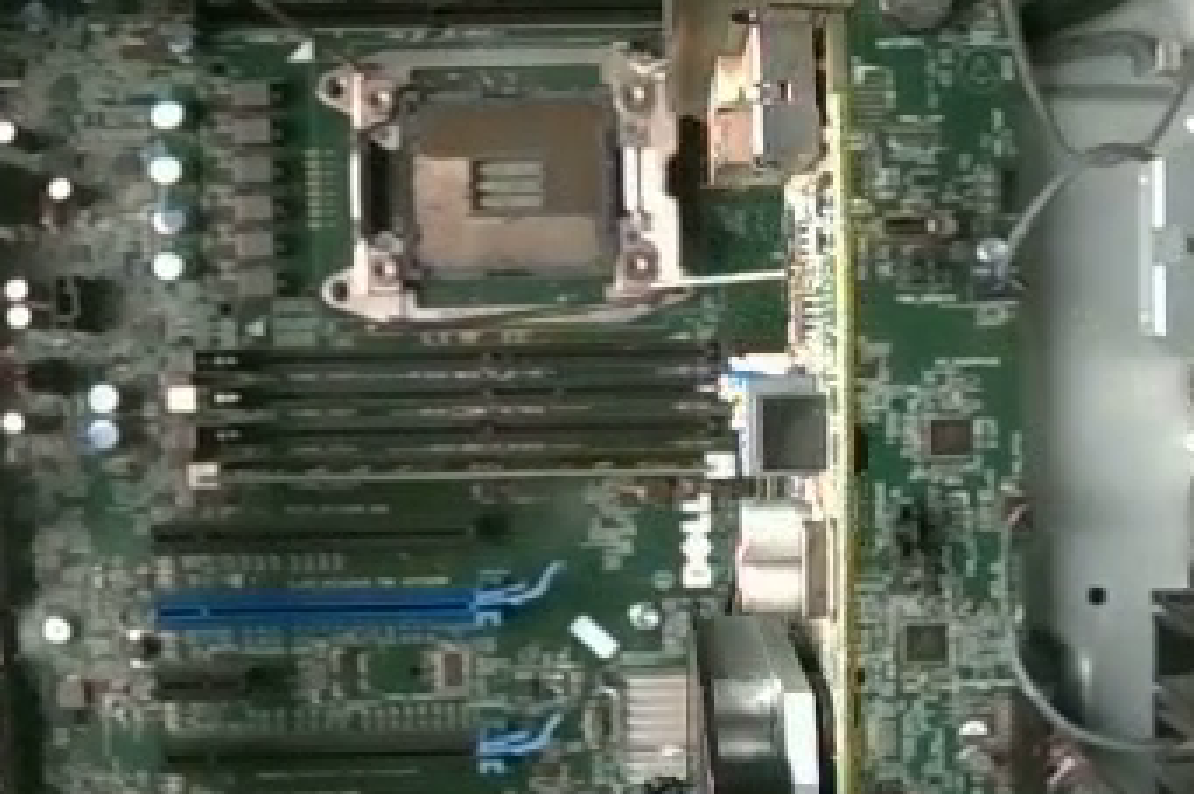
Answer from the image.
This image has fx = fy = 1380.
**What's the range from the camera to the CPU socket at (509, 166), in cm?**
38.2 centimeters, roughly.

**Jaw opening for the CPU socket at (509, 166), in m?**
Best guess: 0.087 meters.

